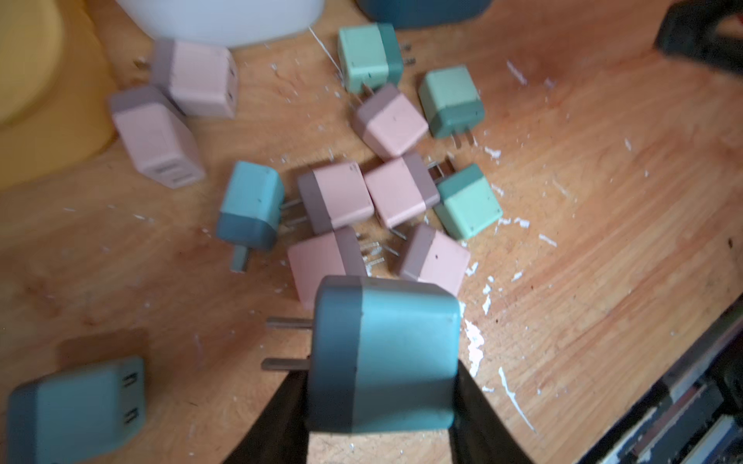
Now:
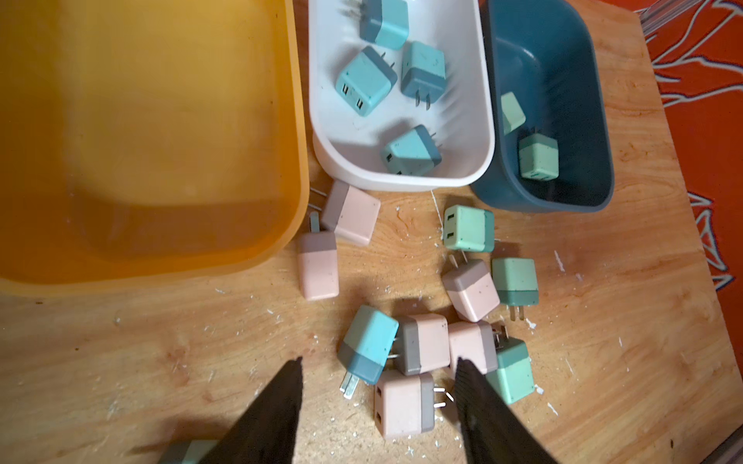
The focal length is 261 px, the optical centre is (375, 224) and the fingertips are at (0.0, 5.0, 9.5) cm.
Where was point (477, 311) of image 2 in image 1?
[398, 142]
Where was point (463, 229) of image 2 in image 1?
[352, 52]
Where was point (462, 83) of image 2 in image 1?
out of view
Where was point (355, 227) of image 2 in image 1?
[198, 84]
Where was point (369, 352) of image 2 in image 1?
[237, 207]
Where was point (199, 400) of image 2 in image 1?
[79, 326]
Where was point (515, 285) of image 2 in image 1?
[444, 101]
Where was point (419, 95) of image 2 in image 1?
out of view
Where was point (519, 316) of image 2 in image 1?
[467, 141]
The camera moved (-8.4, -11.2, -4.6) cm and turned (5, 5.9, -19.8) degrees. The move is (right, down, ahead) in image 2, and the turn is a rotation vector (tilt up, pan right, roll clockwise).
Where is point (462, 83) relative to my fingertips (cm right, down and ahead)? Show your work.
Match in image 1: out of view, so can't triangulate
Depth by eye: about 26.5 cm
Right of the camera: about 8.8 cm
Down from the camera: about -13.5 cm
From the fingertips = (right, down, depth) - fingertips = (8.8, -13.5, 26.5) - (0.0, 5.0, 9.5) = (8.8, -18.5, 17.0) cm
Between the fingers? no
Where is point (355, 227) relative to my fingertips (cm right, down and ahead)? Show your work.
Match in image 1: (198, 84)
Lens distortion: small
Corrected for the turn = (198, 84) rotated by (-5, -5.9, 19.8) degrees = (224, 48)
Disparity in y = 48 - 227 = -179 px
Pixels from centre = 48 - 224 = -176 px
Depth = (focal length * move down - pixels from centre * move ahead) / disparity = (261 * (-11.2) - (-176) * (-4.6)) / (-179) = (-2923.2 - 809.6) / (-179) = -3732.8 / (-179) = 20.9 cm
Right of the camera = (x - centre x) * depth / focal length = (355 - 375) * 20.9 / 261 = -1.6 cm
Down from the camera = (y - centre y) * depth / focal length = (227 - 224) * 20.9 / 261 = 0.2 cm
From the fingertips = (right, down, depth) - fingertips = (-1.6, 0.2, 20.9) - (0.0, 5.0, 9.5) = (-1.6, -4.8, 11.4) cm
Between the fingers? no
